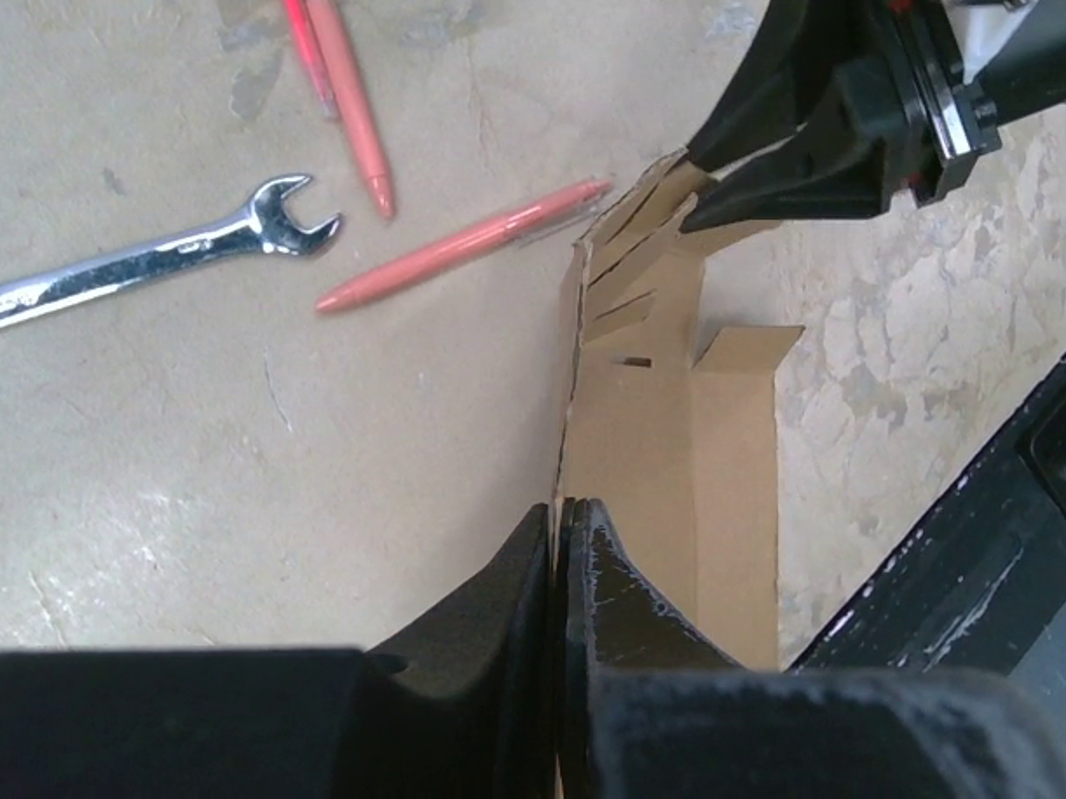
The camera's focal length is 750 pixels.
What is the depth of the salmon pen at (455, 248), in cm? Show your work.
Real size ~ 14.4 cm
Opposite edges: (316, 309), (609, 183)
Size in the image = sqrt((609 - 316)**2 + (309 - 183)**2) = 319 px
Distance from the camera = focal length * real size / size in the image = 750 * 14.4 / 319 = 33.9 cm
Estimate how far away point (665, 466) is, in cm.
35.7
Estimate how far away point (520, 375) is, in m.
0.343
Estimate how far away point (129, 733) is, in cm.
3.3
